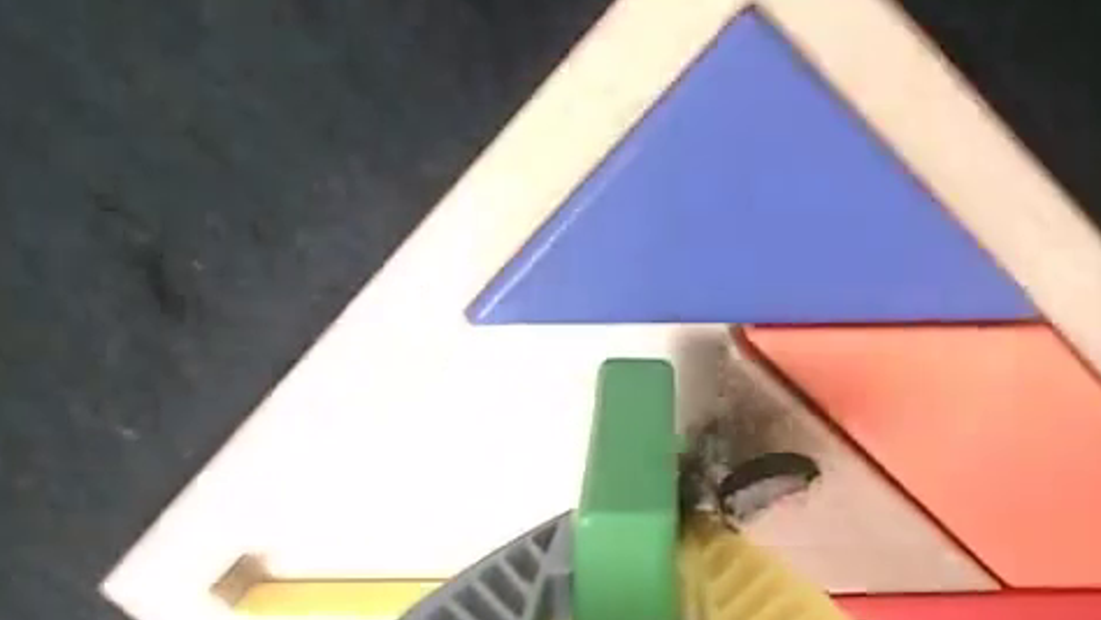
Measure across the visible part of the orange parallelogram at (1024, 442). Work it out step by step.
Real size ≈ 2.6 cm
Opposite edges: (945, 528), (1091, 372)
Size in the image = √((1091 - 945)² + (528 - 372)²) = 214 px
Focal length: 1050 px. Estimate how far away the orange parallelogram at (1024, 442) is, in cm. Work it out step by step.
Distance = focal length · real size / size in the image = 1050 · 2.6 / 214 = 12.8 cm
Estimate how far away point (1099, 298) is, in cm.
12.3
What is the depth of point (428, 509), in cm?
13.6
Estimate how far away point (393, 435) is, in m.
0.132
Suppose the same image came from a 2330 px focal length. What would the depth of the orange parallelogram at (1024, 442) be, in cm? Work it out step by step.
Distance = focal length · real size / size in the image = 2330 · 2.6 / 214 = 28.3 cm
